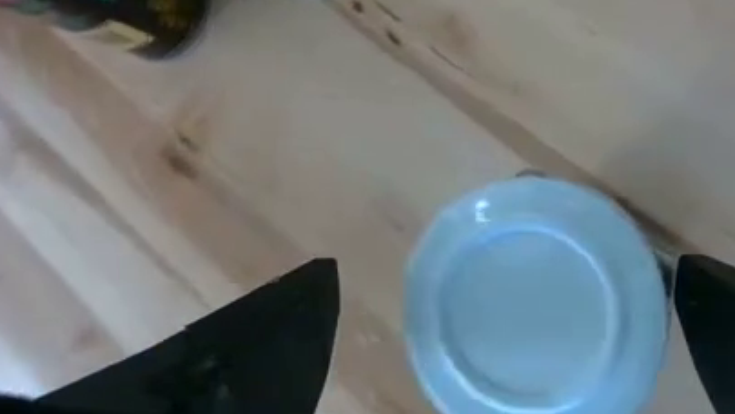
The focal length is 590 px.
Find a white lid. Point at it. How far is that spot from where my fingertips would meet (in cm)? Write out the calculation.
Where the fingertips would meet: pixel (512, 282), depth ≈ 11.0 cm
White lid: pixel (536, 300), depth ≈ 9.6 cm
Ahead = object depth - fingertip depth = 9.6 - 11.0 = -1.4 cm
Right of the fingertips ≈ 0.3 cm
Down from the fingertips ≈ 0.1 cm
Distance = √(ahead² + right² + down²) = √((-1.4)² + 0.3² + 0.1²) = 1.4 cm
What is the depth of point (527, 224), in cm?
9.7
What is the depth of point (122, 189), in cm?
26.5
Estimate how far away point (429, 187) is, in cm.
21.9
